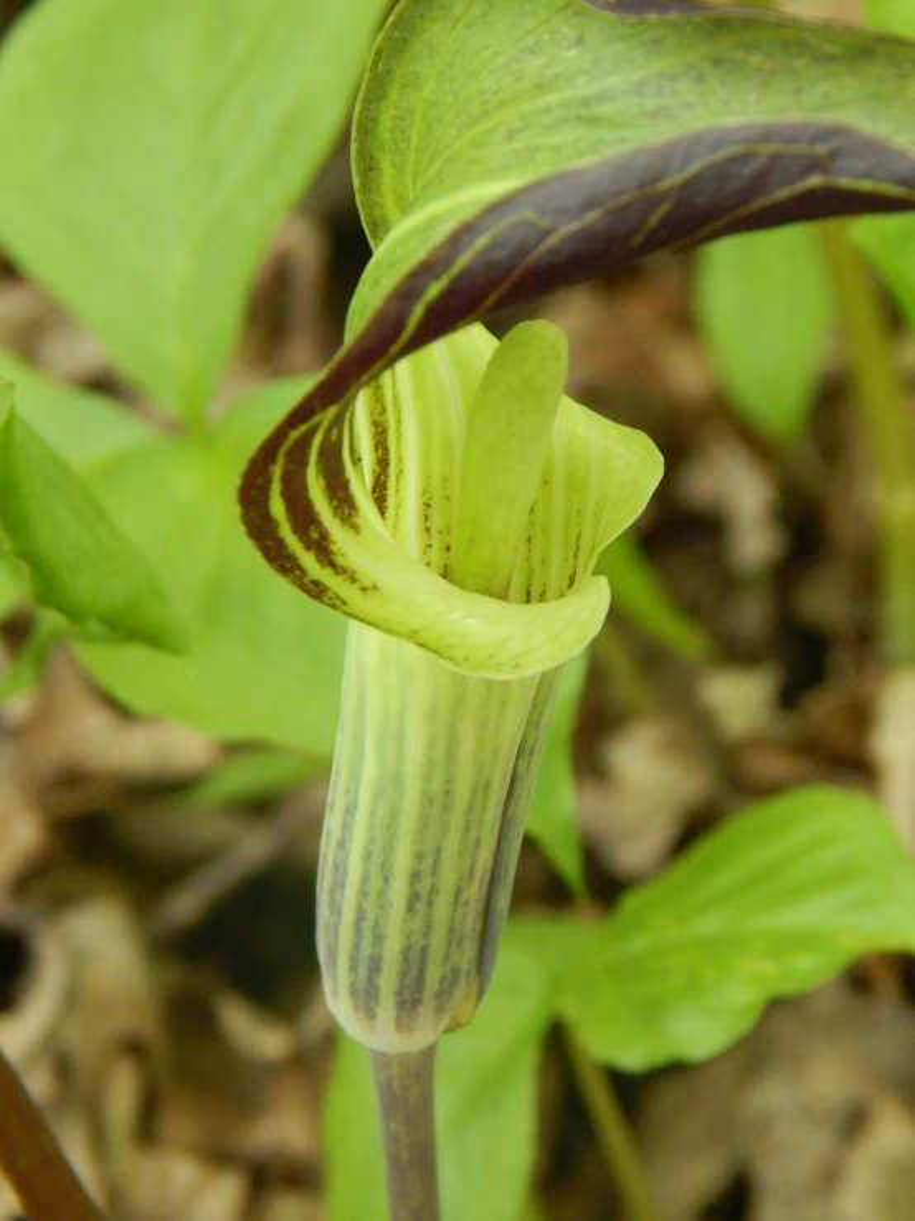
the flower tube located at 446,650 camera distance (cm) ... 18.9
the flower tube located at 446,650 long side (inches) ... 2.5
